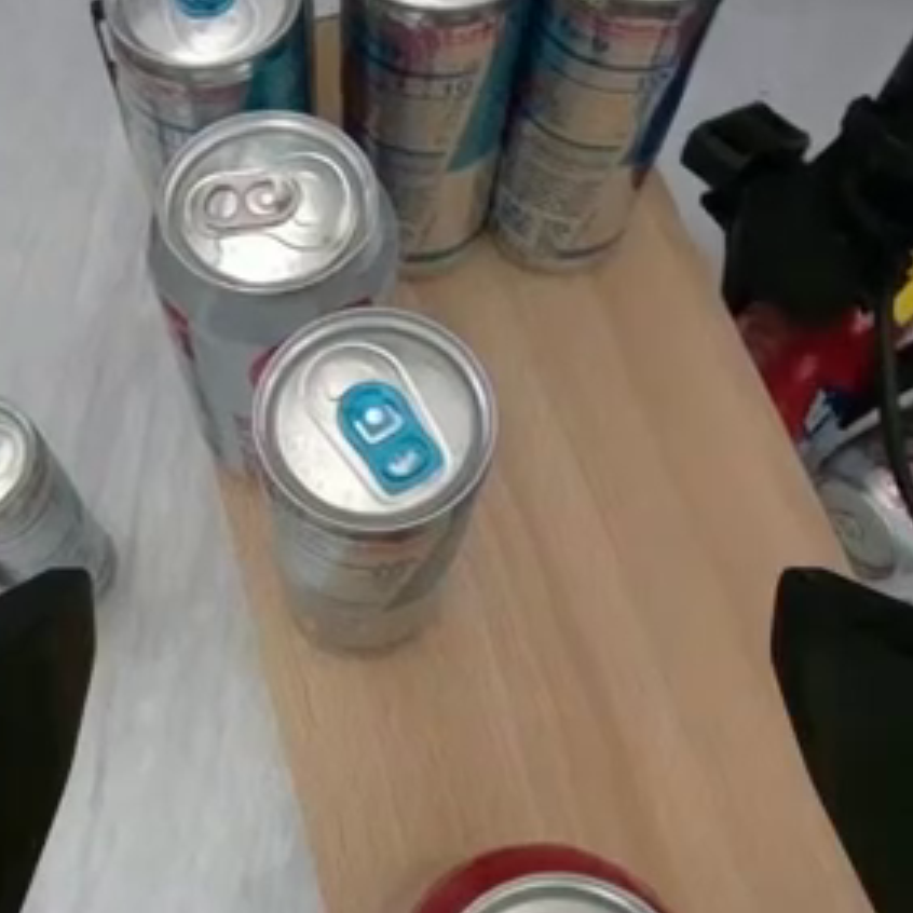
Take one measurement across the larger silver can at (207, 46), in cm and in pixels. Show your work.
Real size ≈ 5.1 cm
Edge pixels: (115, 65), (309, 27)
Apparent size = √((309 − 115)² + (65 − 27)²) = 198 px
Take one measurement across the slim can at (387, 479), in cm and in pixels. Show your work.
Real size ≈ 4.6 cm
Edge pixels: (263, 479), (484, 479)
Apparent size = 484 − 263 = 221 px
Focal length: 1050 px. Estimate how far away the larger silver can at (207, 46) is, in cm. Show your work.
Distance from the camera = focal length × real size ÷ apparent size = 1050 × 5.1 ÷ 198 = 27.0 cm
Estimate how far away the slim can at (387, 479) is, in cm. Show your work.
Distance from the camera = focal length × real size ÷ apparent size = 1050 × 4.6 ÷ 221 = 21.9 cm
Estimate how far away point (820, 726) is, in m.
0.096
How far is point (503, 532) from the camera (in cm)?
35.1
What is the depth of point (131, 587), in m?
0.495
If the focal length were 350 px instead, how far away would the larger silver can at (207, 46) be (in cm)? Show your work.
Distance from the camera = focal length × real size ÷ apparent size = 350 × 5.1 ÷ 198 = 9.0 cm
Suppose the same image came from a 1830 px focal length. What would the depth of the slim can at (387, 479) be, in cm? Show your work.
Distance from the camera = focal length × real size ÷ apparent size = 1830 × 4.6 ÷ 221 = 38.1 cm
